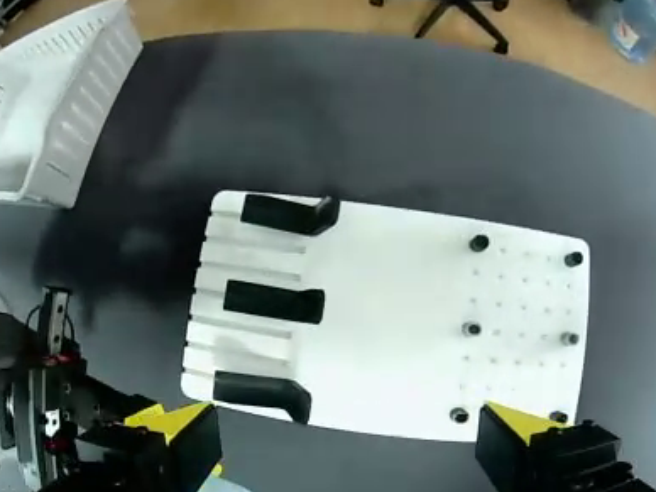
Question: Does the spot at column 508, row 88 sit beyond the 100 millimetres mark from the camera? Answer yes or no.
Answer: Yes.

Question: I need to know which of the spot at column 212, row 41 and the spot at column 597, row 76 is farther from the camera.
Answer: I'd go with the spot at column 597, row 76.

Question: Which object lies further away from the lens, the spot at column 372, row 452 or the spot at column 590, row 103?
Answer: The more distant is the spot at column 590, row 103.

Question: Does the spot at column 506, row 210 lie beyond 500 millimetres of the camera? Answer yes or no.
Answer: No.

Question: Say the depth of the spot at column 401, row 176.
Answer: The camera is 264 millimetres from the spot at column 401, row 176.

